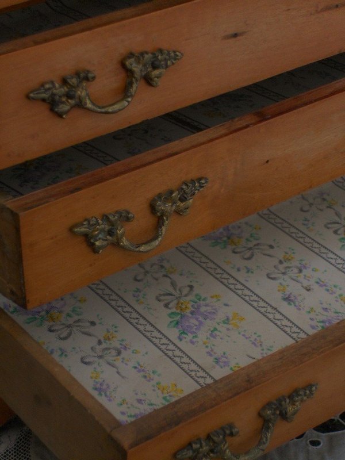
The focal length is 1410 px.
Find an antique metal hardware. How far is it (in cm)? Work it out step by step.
Pixel: (80, 78)
Opposite edges: (29, 98), (181, 56)
Size in the image = √((181 − 29)² + (98 − 56)²) = 158 px
Real size ≈ 12.0 cm
Distance from the camera = focal length × real size ÷ size in the image = 1410 × 12.0 ÷ 158 = 107.1 cm
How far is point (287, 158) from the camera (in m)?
1.207
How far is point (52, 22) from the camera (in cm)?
119.9
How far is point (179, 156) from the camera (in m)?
1.115
